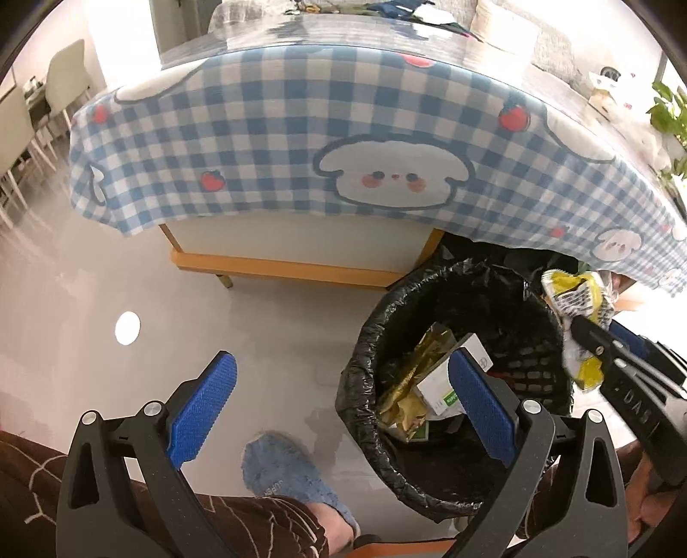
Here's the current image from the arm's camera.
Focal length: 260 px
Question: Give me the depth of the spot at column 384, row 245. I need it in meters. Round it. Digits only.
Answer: 0.34

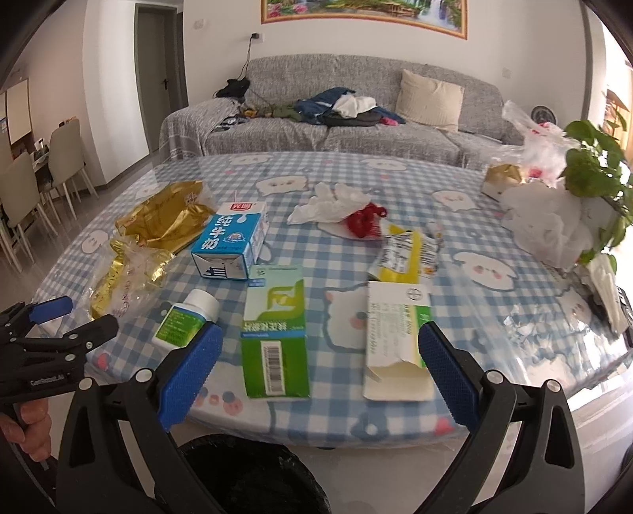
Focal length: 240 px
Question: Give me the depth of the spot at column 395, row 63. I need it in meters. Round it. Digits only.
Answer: 1.23

